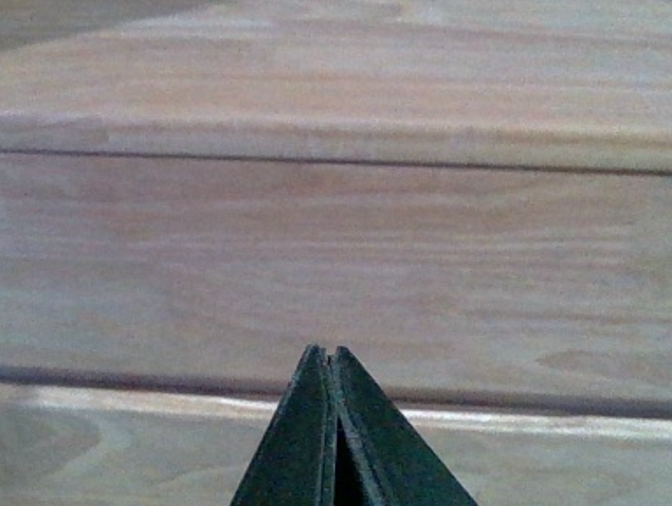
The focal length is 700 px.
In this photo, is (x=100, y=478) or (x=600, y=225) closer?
(x=600, y=225)

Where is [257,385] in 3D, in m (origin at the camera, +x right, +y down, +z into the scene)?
(-0.042, 0.070, 0.372)

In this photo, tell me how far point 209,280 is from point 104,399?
0.387 feet

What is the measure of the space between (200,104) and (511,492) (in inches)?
11.33

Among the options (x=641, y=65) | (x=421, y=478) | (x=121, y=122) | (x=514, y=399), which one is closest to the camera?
(x=421, y=478)

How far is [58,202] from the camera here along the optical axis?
29.3 cm

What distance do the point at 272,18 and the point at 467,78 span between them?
0.119 meters

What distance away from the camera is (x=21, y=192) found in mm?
289

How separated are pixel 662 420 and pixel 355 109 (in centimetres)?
25.0

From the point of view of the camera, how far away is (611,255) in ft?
1.020

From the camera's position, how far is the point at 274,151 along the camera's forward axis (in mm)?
278

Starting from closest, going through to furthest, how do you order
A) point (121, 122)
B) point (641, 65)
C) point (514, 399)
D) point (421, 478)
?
point (421, 478), point (121, 122), point (641, 65), point (514, 399)

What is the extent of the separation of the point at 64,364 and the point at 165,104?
0.162 meters

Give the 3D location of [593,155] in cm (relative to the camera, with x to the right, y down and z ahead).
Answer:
(9.9, -3.8, 27.9)

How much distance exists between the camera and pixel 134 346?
0.350 metres

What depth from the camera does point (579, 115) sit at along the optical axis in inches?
11.12

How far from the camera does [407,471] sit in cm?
7.5

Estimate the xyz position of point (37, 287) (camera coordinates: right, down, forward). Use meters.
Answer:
(-0.143, 0.017, 0.324)

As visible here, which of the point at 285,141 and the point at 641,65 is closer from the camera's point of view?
the point at 285,141

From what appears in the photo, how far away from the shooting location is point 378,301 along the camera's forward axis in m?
0.328

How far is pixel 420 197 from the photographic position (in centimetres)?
29.1

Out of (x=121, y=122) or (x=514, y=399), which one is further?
(x=514, y=399)

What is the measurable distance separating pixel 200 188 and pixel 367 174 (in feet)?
0.227
